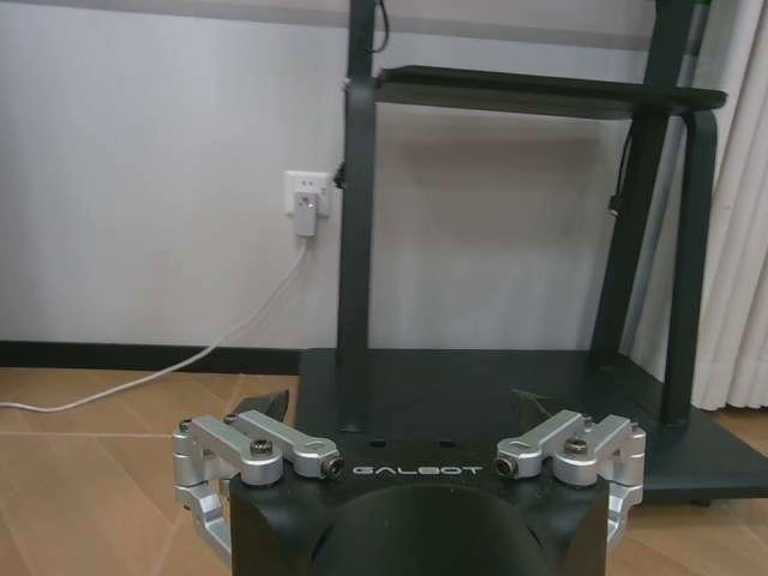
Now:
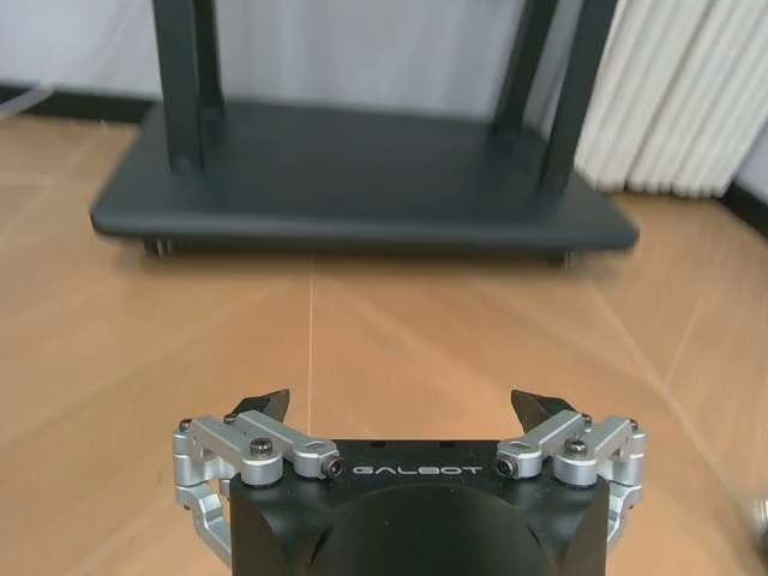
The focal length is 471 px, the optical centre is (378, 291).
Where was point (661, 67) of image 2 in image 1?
[739, 307]
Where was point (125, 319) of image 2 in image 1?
out of view
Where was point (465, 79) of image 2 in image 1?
[556, 316]
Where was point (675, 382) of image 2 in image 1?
out of view
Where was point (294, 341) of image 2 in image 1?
out of view
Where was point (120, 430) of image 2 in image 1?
out of view
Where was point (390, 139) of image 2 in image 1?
[506, 377]
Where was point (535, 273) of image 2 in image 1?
[680, 511]
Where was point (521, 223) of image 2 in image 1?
[664, 466]
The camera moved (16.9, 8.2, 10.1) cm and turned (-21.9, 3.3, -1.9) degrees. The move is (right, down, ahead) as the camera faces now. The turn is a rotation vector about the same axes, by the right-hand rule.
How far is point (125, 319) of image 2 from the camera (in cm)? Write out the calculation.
Same point in image 1: out of view, so can't triangulate
Estimated depth ≈ 52.0 cm
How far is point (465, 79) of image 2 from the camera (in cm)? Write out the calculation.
Same point in image 1: (556, 316)
Lens distortion: small
With the camera's turn undone = (556, 316) rotated by (21.9, -3.3, 1.9) degrees = (536, 137)
Shift in x = 536 − 465 = 71 px
Pixels from centre = 536 − 378 = 158 px
Depth = (focal length × move right − pixels from centre × move ahead) ÷ shift = (471 × 16.9 − 158 × 10.1) ÷ 71 = (7959.9 − 1595.8) ÷ 71 = 6364.1 ÷ 71 = 89.6 cm
